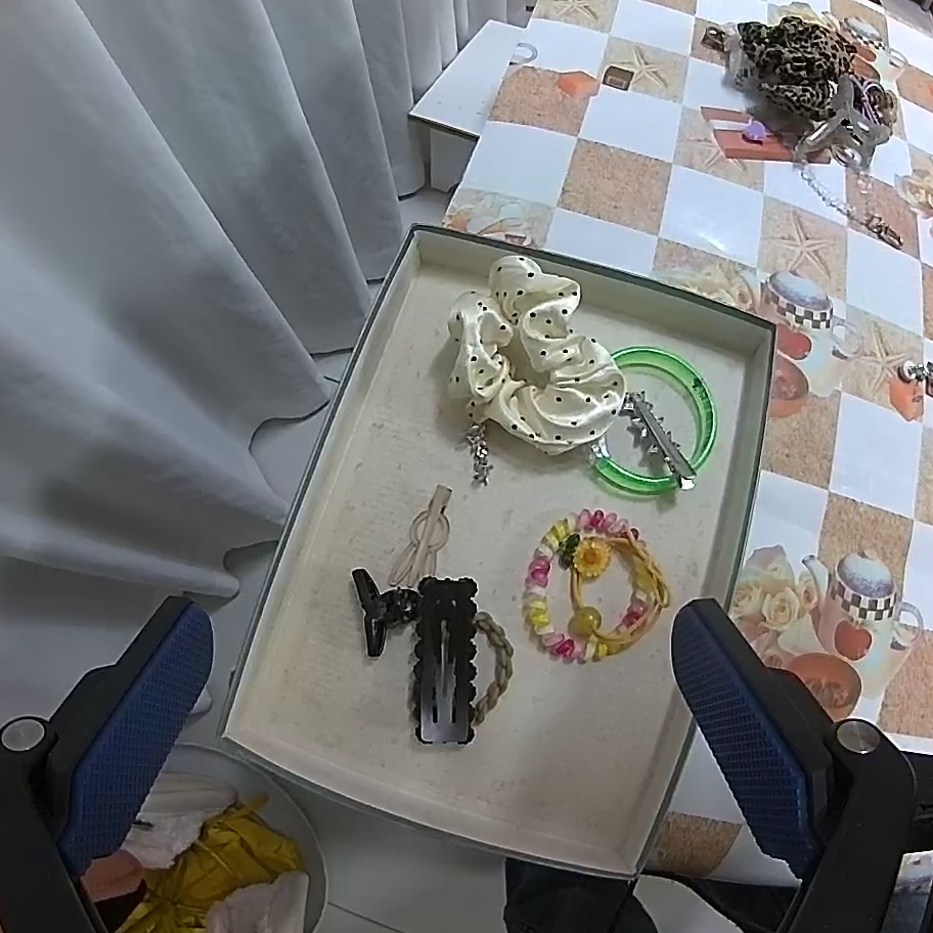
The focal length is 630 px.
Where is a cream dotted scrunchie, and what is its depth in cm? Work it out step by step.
Position in the image: (562, 399)
Opposite edges: (488, 280), (570, 447)
Apparent size = √((570 - 488)² + (447 - 280)²) = 186 px
Physical size ≈ 9.3 cm
Distance = focal length · physical size / apparent size = 630 · 9.3 / 186 = 31.5 cm
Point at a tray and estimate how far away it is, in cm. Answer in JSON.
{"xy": [567, 778], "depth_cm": 27.6}
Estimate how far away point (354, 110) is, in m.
0.646
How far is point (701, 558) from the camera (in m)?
0.304
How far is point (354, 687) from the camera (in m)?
0.300
